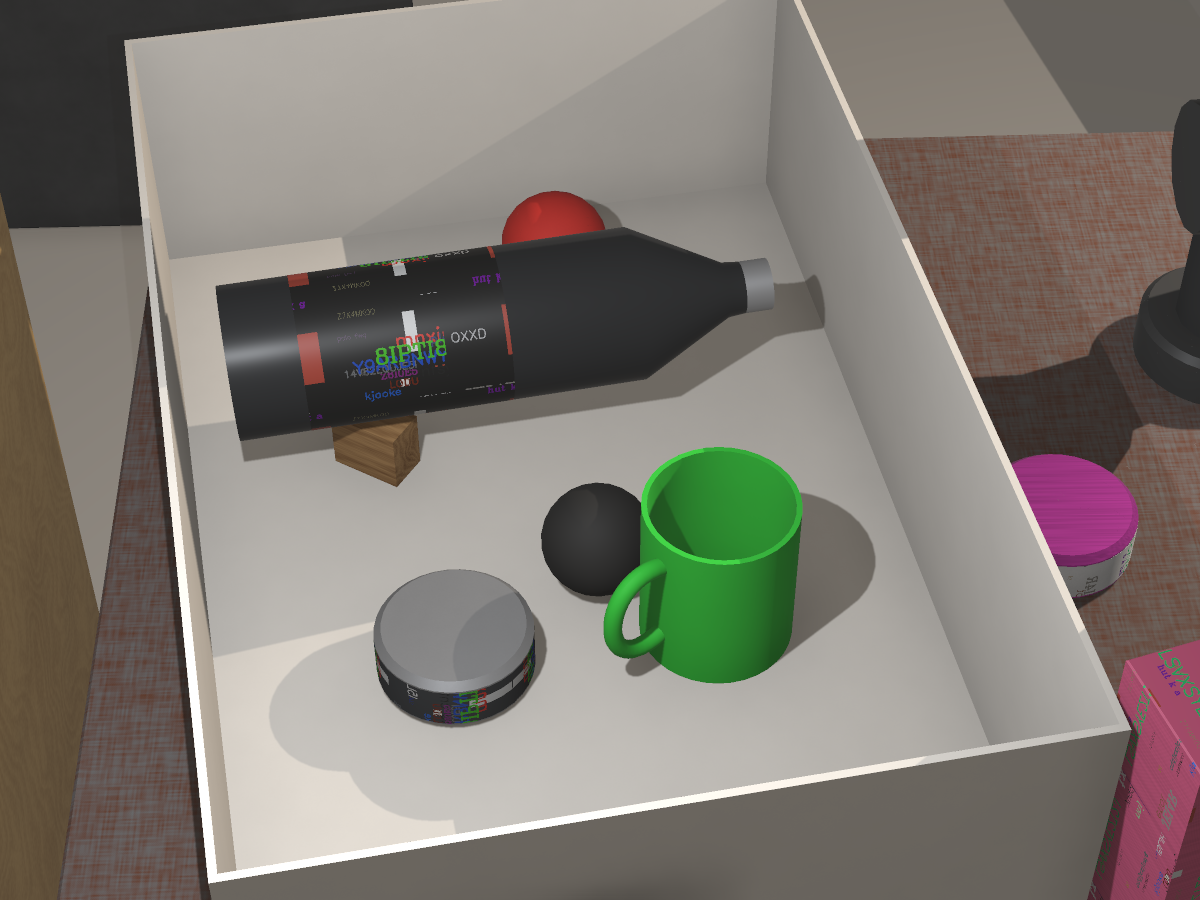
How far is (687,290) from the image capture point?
1.311 metres

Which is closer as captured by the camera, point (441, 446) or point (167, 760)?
point (167, 760)

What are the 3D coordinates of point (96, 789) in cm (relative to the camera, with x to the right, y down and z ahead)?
(-25.9, 17.5, 120.4)

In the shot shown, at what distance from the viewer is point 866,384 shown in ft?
4.470

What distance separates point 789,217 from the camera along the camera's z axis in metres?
1.493

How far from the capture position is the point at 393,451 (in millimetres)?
1329

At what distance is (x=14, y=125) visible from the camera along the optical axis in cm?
265.2

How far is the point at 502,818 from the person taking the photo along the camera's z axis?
3.895ft

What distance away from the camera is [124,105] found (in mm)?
2638

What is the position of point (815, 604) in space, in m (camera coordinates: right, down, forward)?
(0.119, 0.085, 1.287)

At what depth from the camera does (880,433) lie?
4.419 ft

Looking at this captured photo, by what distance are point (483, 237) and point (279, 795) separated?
449mm

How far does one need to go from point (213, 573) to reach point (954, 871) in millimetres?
461

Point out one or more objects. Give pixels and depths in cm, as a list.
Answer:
- bottle (470, 327): 128.2 cm
- ball (593, 538): 124.9 cm

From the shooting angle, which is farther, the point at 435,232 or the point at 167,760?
the point at 435,232

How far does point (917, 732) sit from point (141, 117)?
0.568 meters

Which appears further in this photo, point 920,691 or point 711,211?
point 711,211

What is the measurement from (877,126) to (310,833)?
188.4 cm
